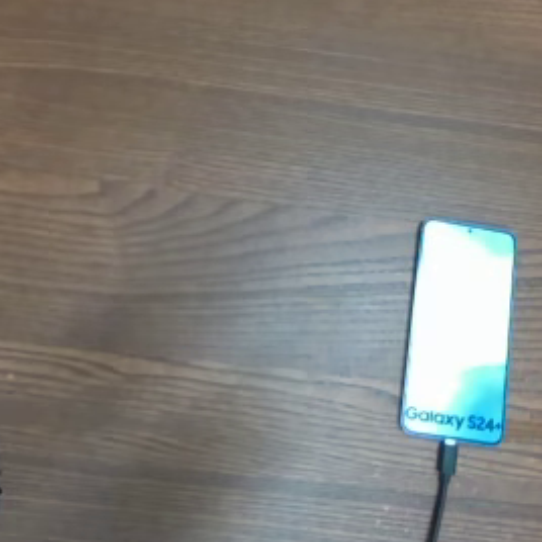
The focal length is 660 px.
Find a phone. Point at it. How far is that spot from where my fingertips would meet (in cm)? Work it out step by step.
Where the fingertips would meet: pixel (302, 426), depth: about 9.5 cm
Phone: pixel (462, 294), depth: about 49.4 cm
Forward = object depth - fingertip depth = 49.4 - 9.5 = 39.9 cm
Right of the fingertips: about 11.6 cm
Down from the fingertips: about 4.1 cm
Straight-line distance = sqrt(forward^2 + right^2 + down^2) = sqrt(39.9^2 + 11.6^2 + 4.1^2) = 41.8 cm
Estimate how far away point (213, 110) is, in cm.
51.9
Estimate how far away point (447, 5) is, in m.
0.569
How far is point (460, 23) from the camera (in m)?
0.565
